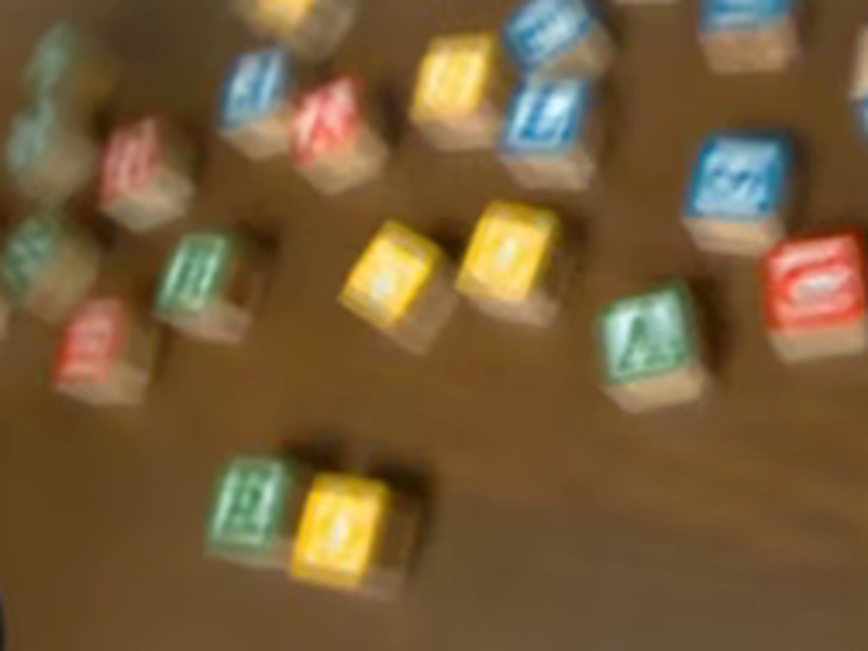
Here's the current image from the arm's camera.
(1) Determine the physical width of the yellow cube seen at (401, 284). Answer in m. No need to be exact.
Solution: 0.04 meters
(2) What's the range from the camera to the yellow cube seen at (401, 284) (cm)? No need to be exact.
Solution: 43 centimeters
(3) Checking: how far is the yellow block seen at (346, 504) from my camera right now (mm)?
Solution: 396 millimeters
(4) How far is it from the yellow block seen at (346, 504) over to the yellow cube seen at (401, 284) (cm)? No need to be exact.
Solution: 8 centimeters
